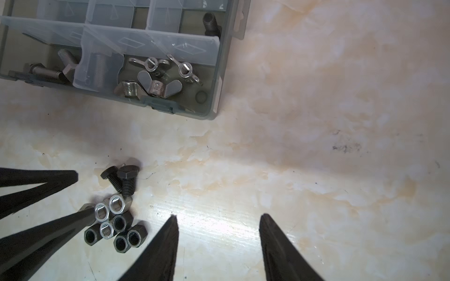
1. Would a sideways shift to the camera's right take the gripper away from or toward the silver nut at column 119, row 201?
away from
2. Would a person facing the camera need to reach to their left to get the black screw at column 110, row 174?
no
3. To drag the silver nut at column 119, row 201 toward the centre of the photo, which way should it be pulled, left or right?
right
